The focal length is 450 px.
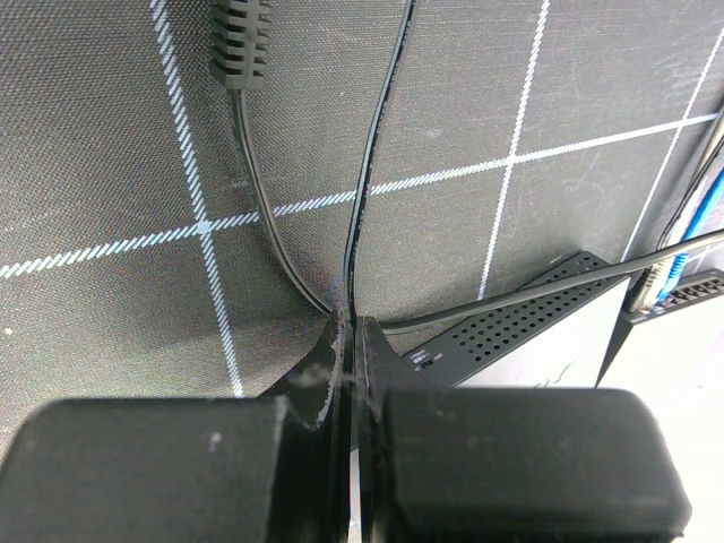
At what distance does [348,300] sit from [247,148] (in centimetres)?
6.6

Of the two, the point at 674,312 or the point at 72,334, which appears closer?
the point at 72,334

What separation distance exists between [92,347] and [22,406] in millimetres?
24

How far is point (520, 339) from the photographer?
7.40 inches

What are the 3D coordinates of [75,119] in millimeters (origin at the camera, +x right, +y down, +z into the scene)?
(-58, -31, 89)

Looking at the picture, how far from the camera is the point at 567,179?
0.182 meters

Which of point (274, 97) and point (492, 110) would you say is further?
point (492, 110)

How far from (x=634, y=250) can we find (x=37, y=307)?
0.272 metres

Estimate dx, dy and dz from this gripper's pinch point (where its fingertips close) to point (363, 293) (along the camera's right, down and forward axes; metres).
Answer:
(0.004, -0.011, 0.007)

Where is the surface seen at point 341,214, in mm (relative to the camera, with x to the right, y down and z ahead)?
(-7, -18, 134)

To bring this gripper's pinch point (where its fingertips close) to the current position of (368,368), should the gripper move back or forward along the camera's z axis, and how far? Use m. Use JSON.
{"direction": "back", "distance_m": 0.051}

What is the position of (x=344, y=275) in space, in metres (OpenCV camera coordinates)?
(-0.006, 0.001, 0.146)

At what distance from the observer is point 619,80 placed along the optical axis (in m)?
0.166

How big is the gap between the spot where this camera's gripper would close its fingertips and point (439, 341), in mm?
55

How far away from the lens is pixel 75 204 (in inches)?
3.81

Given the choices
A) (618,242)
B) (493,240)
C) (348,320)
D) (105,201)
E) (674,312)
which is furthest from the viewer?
(674,312)

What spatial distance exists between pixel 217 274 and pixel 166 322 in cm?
2.0

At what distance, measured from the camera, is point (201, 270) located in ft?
0.396

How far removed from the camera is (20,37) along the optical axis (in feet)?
0.258

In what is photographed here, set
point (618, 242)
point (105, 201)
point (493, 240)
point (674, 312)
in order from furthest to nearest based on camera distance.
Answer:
point (674, 312)
point (618, 242)
point (493, 240)
point (105, 201)

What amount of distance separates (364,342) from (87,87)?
84 mm

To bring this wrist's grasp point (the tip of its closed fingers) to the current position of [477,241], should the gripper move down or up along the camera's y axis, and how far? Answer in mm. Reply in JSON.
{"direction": "up", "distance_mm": 31}

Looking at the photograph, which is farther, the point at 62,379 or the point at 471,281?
the point at 471,281

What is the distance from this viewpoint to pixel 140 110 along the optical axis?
94 millimetres

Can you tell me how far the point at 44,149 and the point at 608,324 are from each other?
23.6 centimetres

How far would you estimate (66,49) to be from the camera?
0.082 m

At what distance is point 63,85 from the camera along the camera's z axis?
0.085 metres
